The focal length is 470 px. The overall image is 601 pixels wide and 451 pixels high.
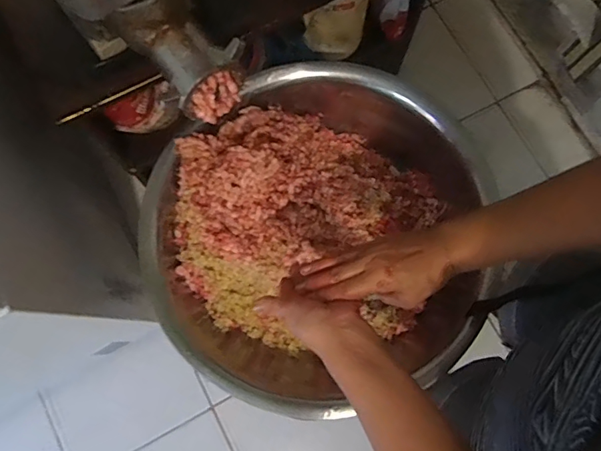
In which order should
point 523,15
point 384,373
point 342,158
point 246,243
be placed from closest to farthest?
point 384,373 → point 246,243 → point 342,158 → point 523,15

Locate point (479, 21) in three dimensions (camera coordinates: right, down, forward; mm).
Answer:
(590, -671, 1555)

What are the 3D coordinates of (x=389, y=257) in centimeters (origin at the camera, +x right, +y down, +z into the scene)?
(9.6, 3.5, 50.7)

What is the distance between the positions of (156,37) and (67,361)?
1009 mm

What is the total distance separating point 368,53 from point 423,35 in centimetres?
59.4

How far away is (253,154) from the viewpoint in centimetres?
75.5

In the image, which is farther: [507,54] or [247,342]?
[507,54]

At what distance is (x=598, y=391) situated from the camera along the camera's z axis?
11.20 inches

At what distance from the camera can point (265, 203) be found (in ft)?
2.663

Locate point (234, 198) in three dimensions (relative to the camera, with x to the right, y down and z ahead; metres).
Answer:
(-0.110, -0.045, 0.791)

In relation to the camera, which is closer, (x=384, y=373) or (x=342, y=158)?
(x=384, y=373)

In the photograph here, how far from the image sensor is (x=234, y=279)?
0.859m

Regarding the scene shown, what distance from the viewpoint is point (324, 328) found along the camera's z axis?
19.00 inches

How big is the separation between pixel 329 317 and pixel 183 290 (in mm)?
444

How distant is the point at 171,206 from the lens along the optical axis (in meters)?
0.879

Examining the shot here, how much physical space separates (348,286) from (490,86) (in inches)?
52.24

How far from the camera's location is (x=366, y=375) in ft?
1.470

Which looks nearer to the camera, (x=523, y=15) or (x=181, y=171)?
(x=181, y=171)

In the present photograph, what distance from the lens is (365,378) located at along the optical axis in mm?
447

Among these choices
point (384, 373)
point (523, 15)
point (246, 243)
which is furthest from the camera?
point (523, 15)

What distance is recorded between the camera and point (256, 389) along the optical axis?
76.5 cm

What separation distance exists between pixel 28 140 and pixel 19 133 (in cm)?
2.6

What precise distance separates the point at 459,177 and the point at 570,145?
29.97 inches
